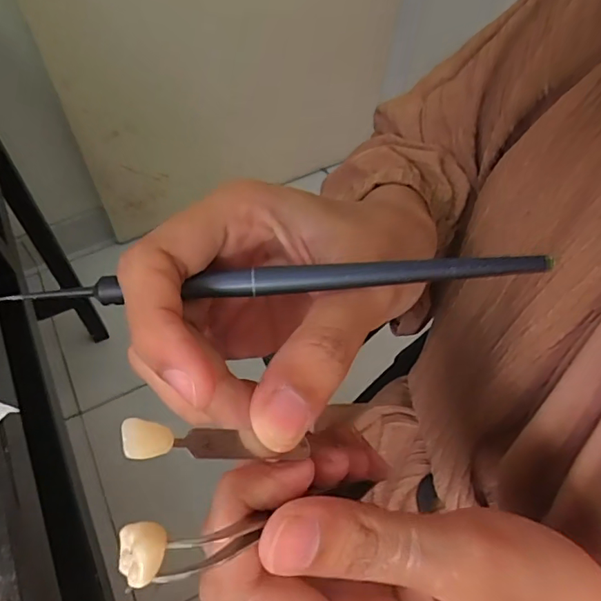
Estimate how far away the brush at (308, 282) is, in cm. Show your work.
Edge pixels: (7, 295), (552, 265)
Physical size across the line of sight ≈ 15.9 cm
Apparent size = √((552 − 7)² + (295 − 265)²) = 546 px
Focal length ≈ 510 px
Depth = focal length × physical size / apparent size = 510 × 15.9 / 546 = 14.9 cm
